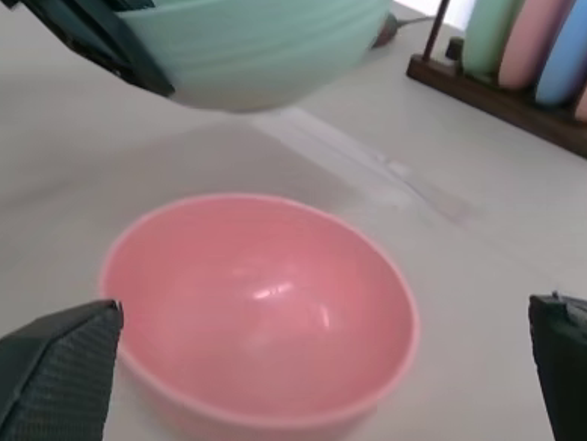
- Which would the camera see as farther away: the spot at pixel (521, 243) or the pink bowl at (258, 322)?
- The spot at pixel (521, 243)
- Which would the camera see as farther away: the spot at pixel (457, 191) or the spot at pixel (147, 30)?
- The spot at pixel (457, 191)
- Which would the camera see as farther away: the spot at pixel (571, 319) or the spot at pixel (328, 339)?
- The spot at pixel (328, 339)
